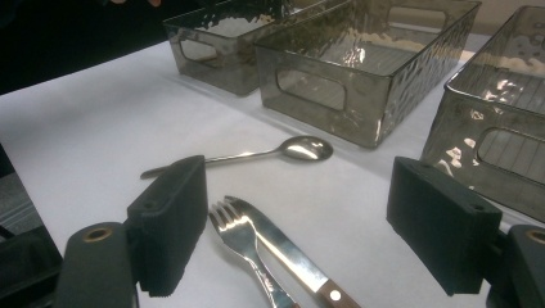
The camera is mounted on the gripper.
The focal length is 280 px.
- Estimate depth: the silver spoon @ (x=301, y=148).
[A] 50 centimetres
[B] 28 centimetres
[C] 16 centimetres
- [B] 28 centimetres
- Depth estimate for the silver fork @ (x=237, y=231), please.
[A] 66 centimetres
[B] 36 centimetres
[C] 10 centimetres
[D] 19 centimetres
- [D] 19 centimetres
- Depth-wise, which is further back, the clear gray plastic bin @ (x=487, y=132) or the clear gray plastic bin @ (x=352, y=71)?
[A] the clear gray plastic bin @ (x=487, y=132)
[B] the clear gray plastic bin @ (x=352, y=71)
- [B] the clear gray plastic bin @ (x=352, y=71)
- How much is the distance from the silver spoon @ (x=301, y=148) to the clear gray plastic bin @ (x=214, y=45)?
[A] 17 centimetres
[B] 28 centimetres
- [A] 17 centimetres
